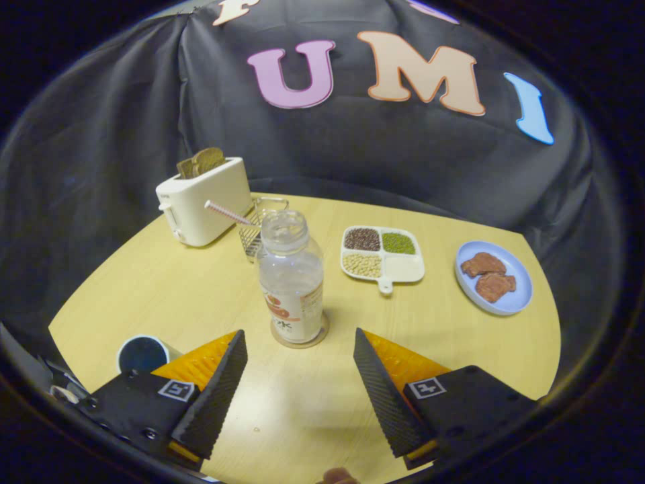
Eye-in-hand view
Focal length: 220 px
Prompt: please estimate depth for pixel (x=482, y=186)
(in metres)
Response: 0.493 meters

Prompt: please estimate depth for pixel (x=223, y=392)
(in metres)
Response: 0.074 meters

Prompt: please estimate depth for pixel (x=354, y=337)
(in metres)
Response: 0.272 meters

Prompt: please estimate depth for pixel (x=316, y=237)
(in metres)
Response: 0.454 meters

Prompt: please estimate depth for pixel (x=156, y=144)
(in metres)
Response: 0.650 meters

Prompt: please estimate depth for pixel (x=196, y=274)
(in metres)
Response: 0.375 meters

